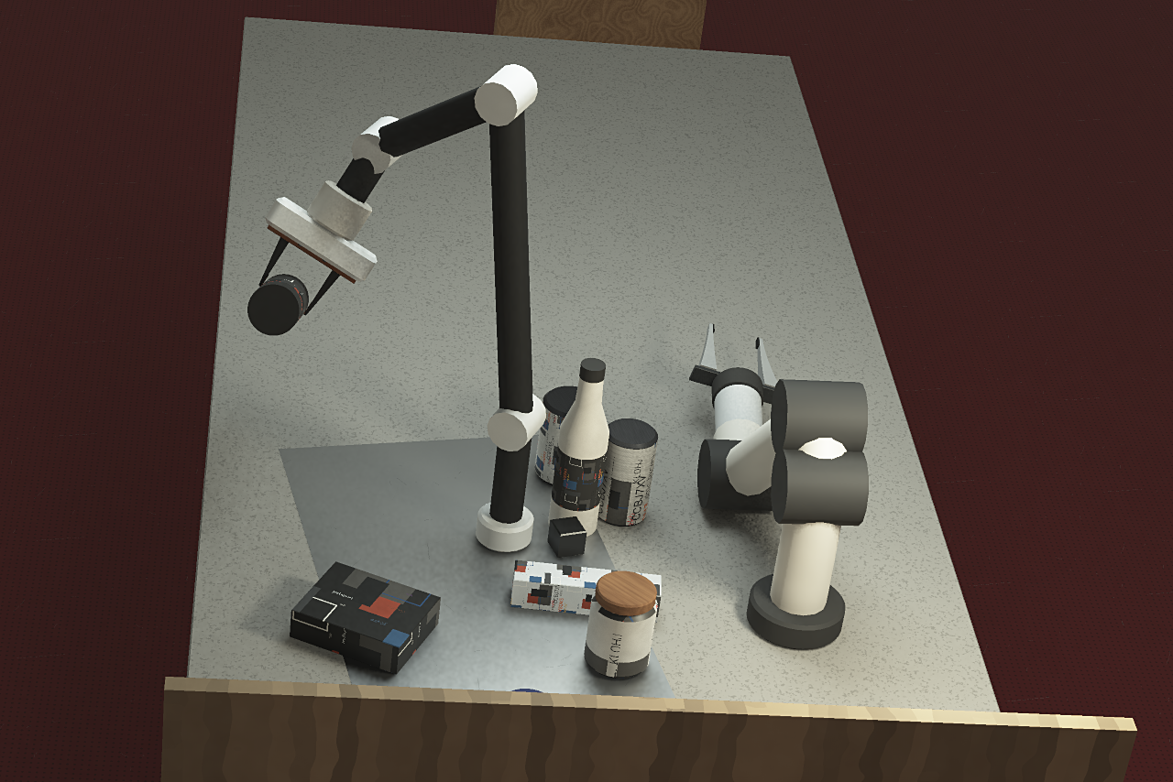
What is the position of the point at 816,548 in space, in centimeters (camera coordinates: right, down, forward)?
(26.4, 18.2, 306.2)

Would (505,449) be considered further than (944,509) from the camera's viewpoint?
No

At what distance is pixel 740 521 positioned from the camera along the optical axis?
3327 millimetres

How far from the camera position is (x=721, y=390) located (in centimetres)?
342.4

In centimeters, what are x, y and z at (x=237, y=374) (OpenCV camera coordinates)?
(-45.6, -2.2, 348.8)

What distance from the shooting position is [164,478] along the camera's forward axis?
4.68 m

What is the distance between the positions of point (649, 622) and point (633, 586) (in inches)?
1.73

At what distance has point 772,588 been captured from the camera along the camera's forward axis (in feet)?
10.26

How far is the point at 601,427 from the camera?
10.458ft

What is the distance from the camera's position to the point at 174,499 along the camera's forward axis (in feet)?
15.18

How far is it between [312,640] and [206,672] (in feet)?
0.42

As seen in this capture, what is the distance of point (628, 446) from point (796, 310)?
65.2 centimetres

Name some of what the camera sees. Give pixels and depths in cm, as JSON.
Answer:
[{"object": "box", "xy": [365, 617], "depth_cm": 300.7}]

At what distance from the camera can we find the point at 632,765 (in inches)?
102.04

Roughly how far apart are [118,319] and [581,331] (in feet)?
5.55

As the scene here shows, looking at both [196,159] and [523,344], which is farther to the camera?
[196,159]

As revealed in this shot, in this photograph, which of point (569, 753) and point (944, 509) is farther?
point (944, 509)

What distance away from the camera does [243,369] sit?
3499 mm
